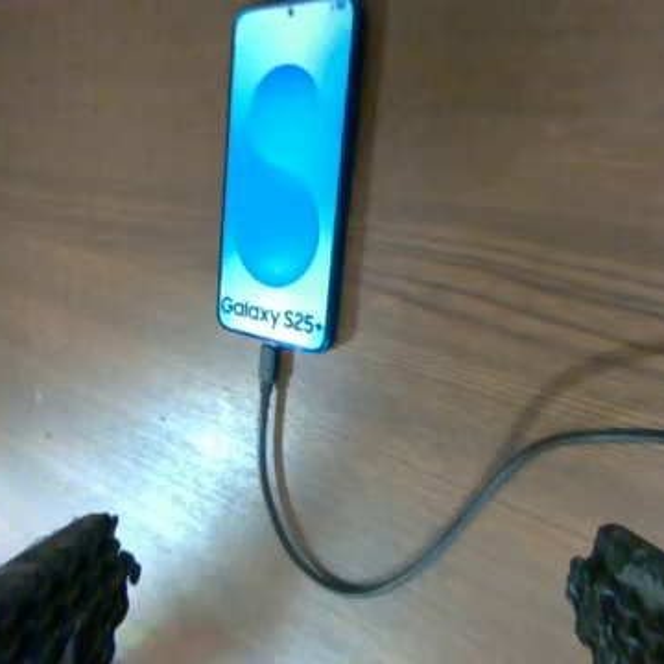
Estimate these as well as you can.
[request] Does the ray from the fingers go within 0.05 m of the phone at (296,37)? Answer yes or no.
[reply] No
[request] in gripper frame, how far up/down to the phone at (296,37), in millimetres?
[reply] 80 up
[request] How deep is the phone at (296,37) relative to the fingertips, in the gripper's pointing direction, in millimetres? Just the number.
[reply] 231
